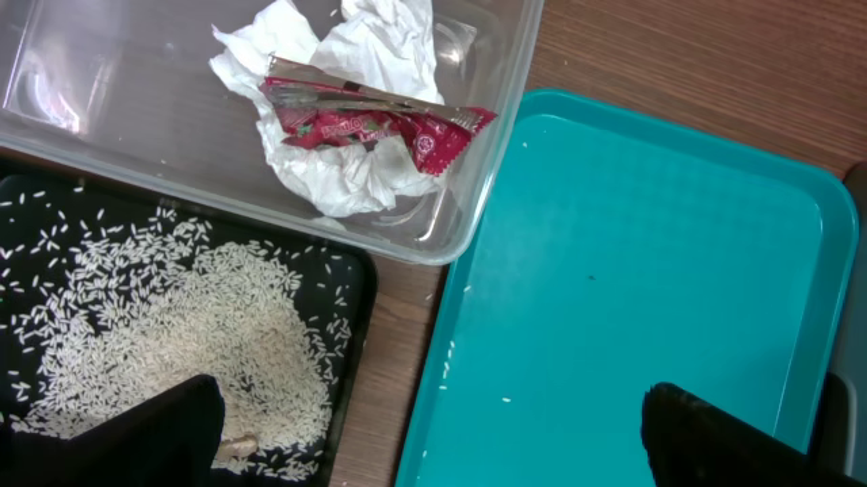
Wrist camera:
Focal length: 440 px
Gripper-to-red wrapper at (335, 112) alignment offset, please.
5.6 cm left / 3.0 cm up.
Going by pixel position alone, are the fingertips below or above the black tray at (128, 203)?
Below.
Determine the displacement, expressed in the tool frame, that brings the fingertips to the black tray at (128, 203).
20.7 cm left / 3.2 cm down / 20.5 cm forward.
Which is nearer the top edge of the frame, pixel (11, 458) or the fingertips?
The fingertips.
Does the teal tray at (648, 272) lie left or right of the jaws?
Right.
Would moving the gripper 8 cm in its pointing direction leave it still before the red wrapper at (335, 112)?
Yes.
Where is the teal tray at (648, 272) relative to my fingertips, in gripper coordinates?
16.3 cm right / 9.5 cm down / 22.2 cm forward.
